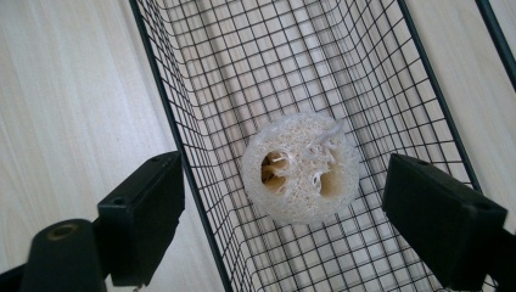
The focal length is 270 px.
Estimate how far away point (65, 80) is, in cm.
22.8
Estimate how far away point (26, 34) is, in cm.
23.1
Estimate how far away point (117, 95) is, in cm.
22.7
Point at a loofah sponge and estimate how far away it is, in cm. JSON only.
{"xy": [299, 158], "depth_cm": 14.0}
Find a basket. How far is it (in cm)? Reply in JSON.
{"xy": [254, 61], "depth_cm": 22.8}
